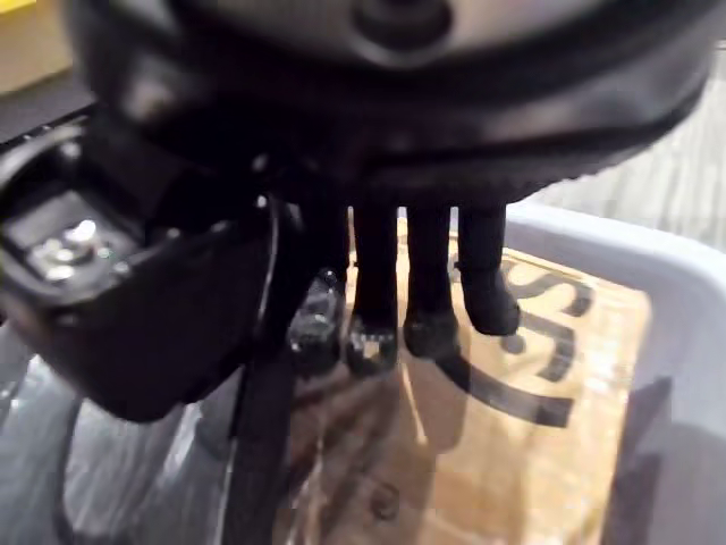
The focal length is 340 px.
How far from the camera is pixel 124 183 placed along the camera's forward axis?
61mm

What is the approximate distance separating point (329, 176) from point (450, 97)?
2.3cm

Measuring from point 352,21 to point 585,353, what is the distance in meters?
0.132

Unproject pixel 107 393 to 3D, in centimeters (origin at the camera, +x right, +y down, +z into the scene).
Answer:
(-5.2, 2.2, 6.8)

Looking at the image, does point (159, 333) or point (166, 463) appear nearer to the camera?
point (159, 333)

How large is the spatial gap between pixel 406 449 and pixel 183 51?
0.400 feet

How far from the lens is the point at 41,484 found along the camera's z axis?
126mm

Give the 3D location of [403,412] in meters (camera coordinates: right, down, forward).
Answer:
(0.013, 0.048, 0.125)

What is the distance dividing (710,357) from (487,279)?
0.395 ft

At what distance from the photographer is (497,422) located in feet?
0.393

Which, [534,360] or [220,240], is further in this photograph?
[534,360]

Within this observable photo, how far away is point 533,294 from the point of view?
140 mm

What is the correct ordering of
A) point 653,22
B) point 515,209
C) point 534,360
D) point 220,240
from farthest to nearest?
1. point 515,209
2. point 534,360
3. point 220,240
4. point 653,22

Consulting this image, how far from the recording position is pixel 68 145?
7.1 centimetres

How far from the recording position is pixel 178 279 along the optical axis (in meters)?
0.064

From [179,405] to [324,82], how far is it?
0.262ft

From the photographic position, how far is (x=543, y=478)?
0.111 metres

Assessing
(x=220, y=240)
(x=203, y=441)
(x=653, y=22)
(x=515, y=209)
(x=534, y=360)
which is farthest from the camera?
(x=515, y=209)

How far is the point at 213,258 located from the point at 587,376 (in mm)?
129

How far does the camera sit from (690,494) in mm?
132

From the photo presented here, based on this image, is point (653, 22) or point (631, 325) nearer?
point (653, 22)

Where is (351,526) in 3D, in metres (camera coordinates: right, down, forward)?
(-0.006, 0.080, 0.112)

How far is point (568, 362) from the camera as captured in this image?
0.415 ft
